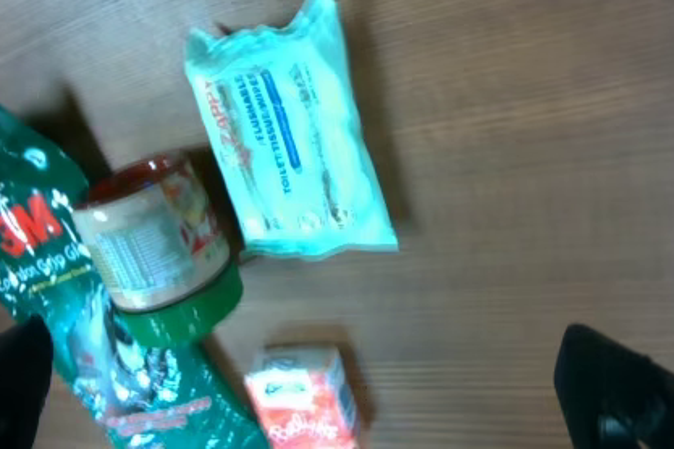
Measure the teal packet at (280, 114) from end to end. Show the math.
Actual span ≈ 11.6 cm
Endpoints: (258, 28), (317, 257)
Apparent span = √((317 − 258)² + (257 − 28)²) = 236 px
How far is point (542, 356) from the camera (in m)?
0.274
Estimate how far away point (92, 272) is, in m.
0.332
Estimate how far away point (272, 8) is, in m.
0.251
